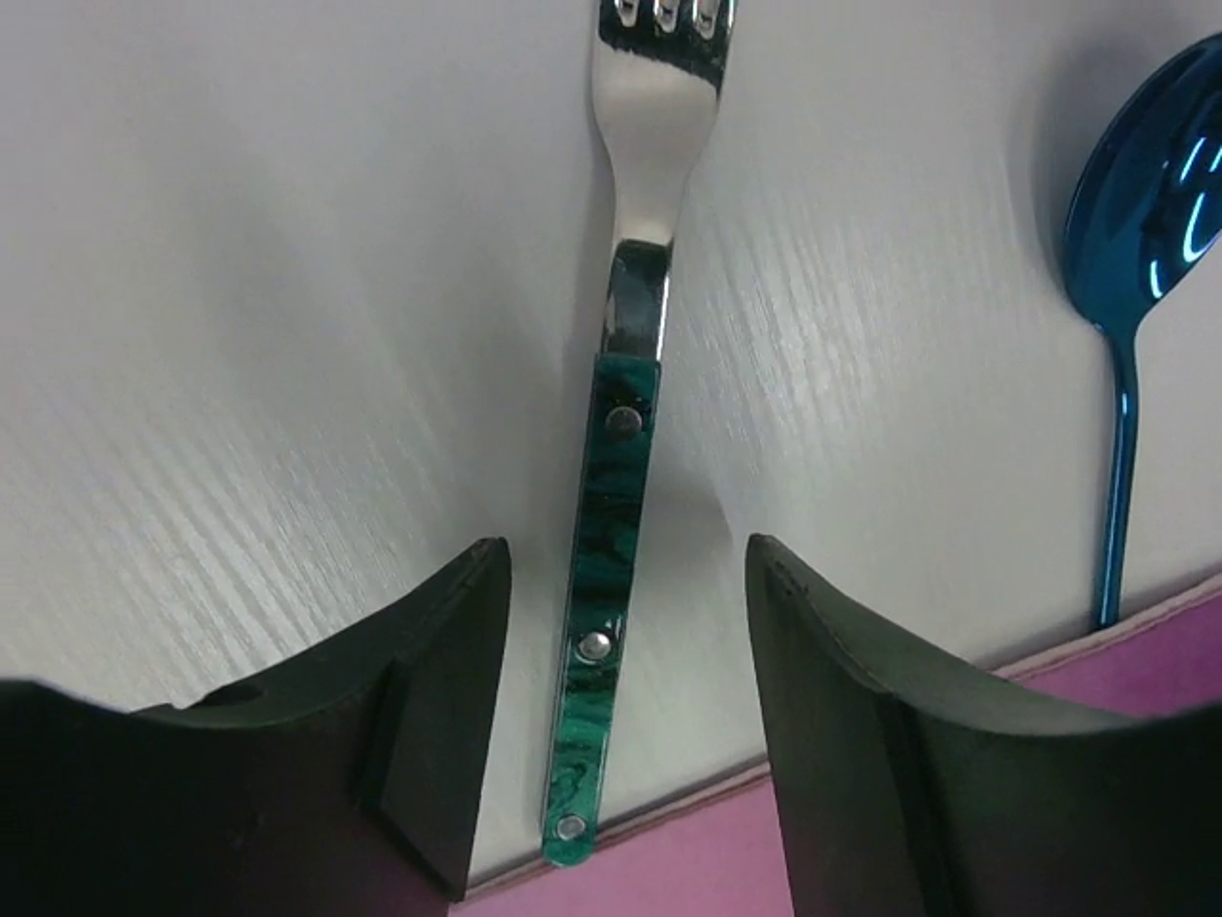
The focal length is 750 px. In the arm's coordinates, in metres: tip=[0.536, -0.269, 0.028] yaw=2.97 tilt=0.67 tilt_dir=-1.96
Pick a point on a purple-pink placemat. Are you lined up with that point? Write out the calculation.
Purple-pink placemat: at (707, 858)
Going straight down, the gripper lands at: (625, 555)
Gap right in the picture ≈ 0.020 m
Gap up in the picture ≈ -0.078 m
Picture right, in the arm's axes = (cos(yaw), sin(yaw)) = (cos(2.97), sin(2.97)) = (-0.985, 0.171)
Picture up, in the arm's axes = (-sin(yaw), cos(yaw)) = (-0.171, -0.985)
Move = gap right · picture right + gap up · picture up = 0.020 · (-0.985, 0.171) + (-0.078) · (-0.171, -0.985) = (-0.006, 0.080) m
Goal = tip + move = (0.536, -0.269) + (-0.006, 0.080) = (0.530, -0.189) m
Distance to move = √((-0.006)² + 0.080²) = 0.080 m
Lined up (within 0.02 m)? 0.080 ≥ 0.02, so no
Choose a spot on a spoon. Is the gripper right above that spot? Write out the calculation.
Spoon: at (1142, 220)
Going straight down, the gripper lands at: (625, 555)
Gap right in the picture ≈ 0.092 m
Gap up in the picture ≈ 0.063 m
Picture right, in the arm's axes = (cos(yaw), sin(yaw)) = (cos(2.97), sin(2.97)) = (-0.985, 0.171)
Picture up, in the arm's axes = (-sin(yaw), cos(yaw)) = (-0.171, -0.985)
Move = gap right · picture right + gap up · picture up = 0.092 · (-0.985, 0.171) + 0.063 · (-0.171, -0.985) = (-0.101, -0.046) m
Goal = tip + move = (0.536, -0.269) + (-0.101, -0.046) = (0.435, -0.315) m
Distance to move = √((-0.101)² + (-0.046)²) = 0.111 m
Lined up (within 0.02 m)? 0.111 ≥ 0.02, so no
